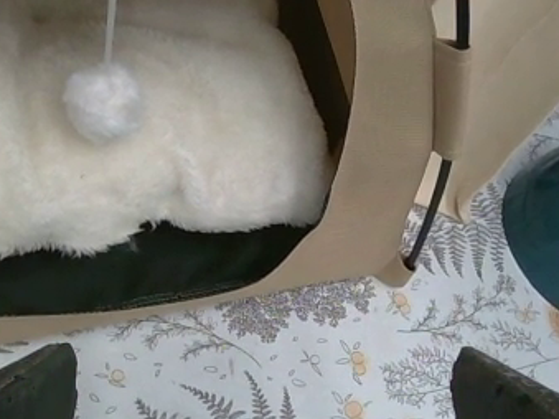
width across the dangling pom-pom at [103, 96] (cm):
4
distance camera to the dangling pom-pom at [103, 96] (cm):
31
